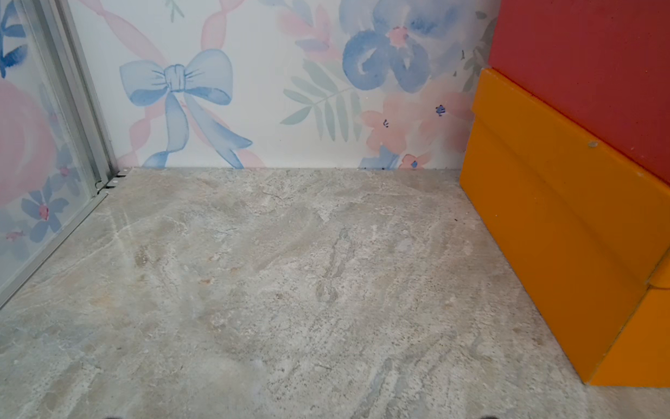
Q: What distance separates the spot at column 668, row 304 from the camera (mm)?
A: Around 196 millimeters.
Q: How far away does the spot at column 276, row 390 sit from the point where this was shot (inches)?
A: Approximately 8.6 inches.
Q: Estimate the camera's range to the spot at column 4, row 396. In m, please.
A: The camera is 0.204 meters from the spot at column 4, row 396.
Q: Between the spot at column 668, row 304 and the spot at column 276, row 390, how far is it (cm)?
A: The distance is about 21.1 centimeters.
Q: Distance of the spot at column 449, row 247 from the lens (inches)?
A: It's roughly 13.3 inches from the lens.
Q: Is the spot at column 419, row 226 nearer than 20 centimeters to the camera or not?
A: Nope
